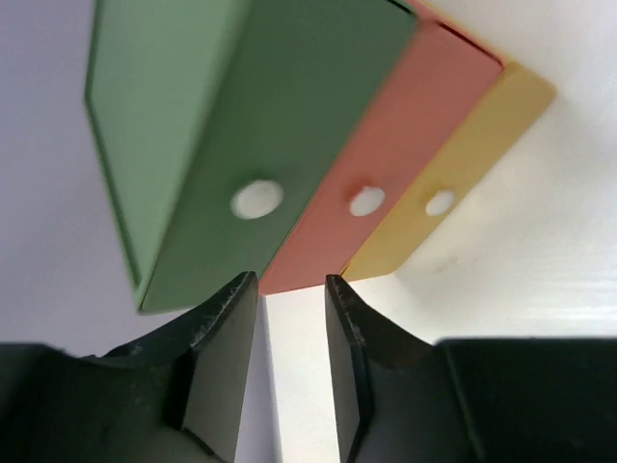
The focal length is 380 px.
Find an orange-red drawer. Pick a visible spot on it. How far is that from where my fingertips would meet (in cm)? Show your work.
Where the fingertips would meet: pixel (290, 280), depth ≈ 14.9 cm
Orange-red drawer: pixel (442, 74), depth ≈ 16.8 cm
Forward = object depth - fingertip depth = 16.8 - 14.9 = 1.9 cm
Right of the fingertips ≈ 6.7 cm
Down from the fingertips ≈ -9.0 cm
Total distance = sqrt(forward^2 + right^2 + down^2) = sqrt(1.9^2 + 6.7^2 + (-9.0)^2) = 11.4 cm
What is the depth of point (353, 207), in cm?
21.7
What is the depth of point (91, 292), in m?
0.43
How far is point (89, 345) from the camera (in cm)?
42.4
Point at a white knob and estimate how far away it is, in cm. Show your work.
Position in the image: (255, 200)
Edge pixels: (232, 212), (280, 187)
Apparent size = sqrt((280 - 232)^2 + (212 - 187)^2) = 54 px
Real size ≈ 2.5 cm
Distance = focal length * real size / apparent size = 380 * 2.5 / 54 = 17.6 cm
